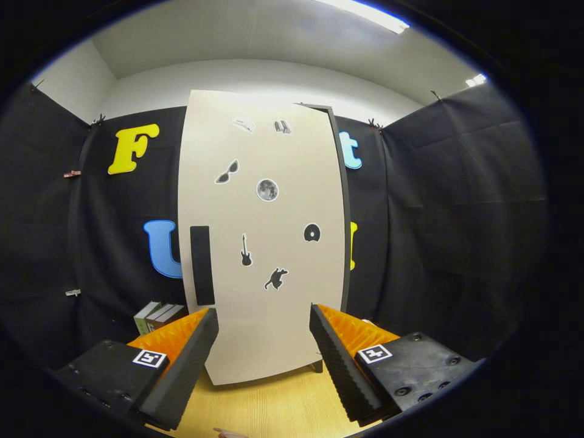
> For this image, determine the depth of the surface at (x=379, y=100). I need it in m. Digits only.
1.214
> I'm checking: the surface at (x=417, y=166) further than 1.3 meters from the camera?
No.
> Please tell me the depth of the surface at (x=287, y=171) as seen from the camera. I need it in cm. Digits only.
35.5
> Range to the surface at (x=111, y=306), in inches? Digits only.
20.1
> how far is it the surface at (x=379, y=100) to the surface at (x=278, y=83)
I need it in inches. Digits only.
32.8
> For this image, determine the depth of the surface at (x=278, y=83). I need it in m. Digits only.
0.970
